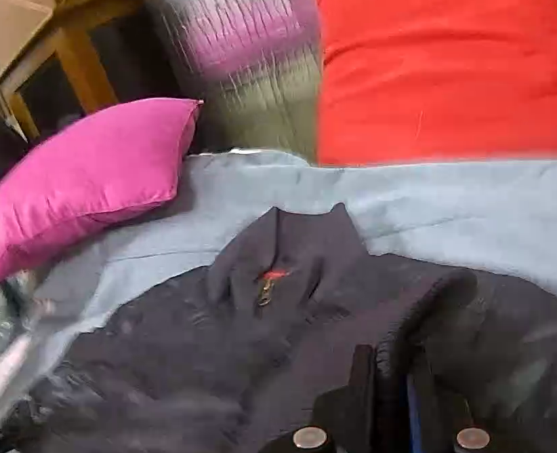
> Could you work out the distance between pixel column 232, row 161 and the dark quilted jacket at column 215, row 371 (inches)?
12.7
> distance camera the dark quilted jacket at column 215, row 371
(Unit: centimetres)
33.9
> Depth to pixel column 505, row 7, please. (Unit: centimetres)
48.4
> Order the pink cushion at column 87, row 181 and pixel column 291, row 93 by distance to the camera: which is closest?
pink cushion at column 87, row 181
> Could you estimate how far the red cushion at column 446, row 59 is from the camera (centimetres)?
53.1
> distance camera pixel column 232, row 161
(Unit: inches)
22.9
